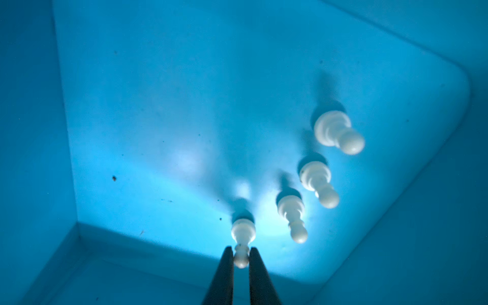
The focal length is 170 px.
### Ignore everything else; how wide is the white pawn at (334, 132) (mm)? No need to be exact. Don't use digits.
twenty-two millimetres

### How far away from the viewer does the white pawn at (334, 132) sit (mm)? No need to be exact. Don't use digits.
seventy-three millimetres

